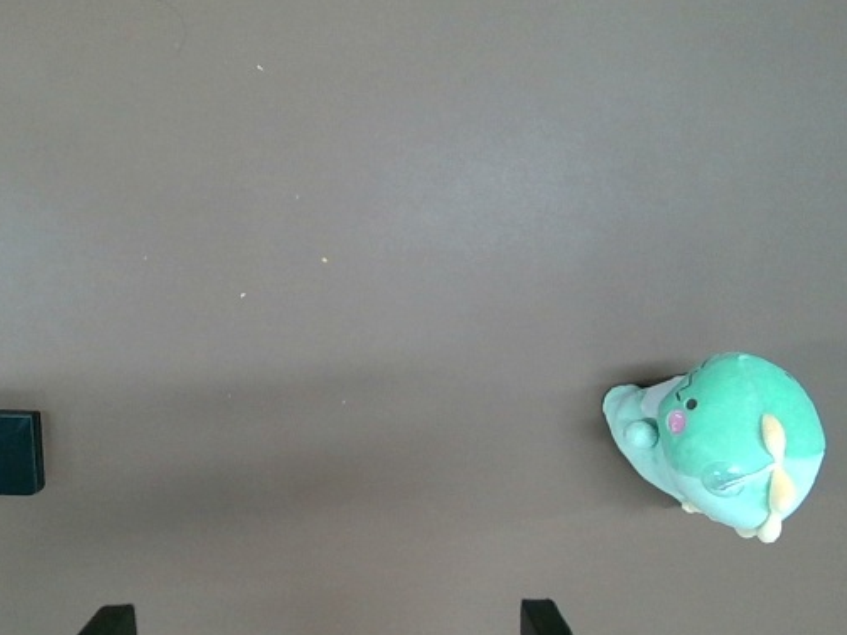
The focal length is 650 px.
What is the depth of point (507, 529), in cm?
62.3
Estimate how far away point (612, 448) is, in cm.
60.3
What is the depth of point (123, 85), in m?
0.580
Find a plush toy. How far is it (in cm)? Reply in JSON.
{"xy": [726, 437], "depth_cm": 42.9}
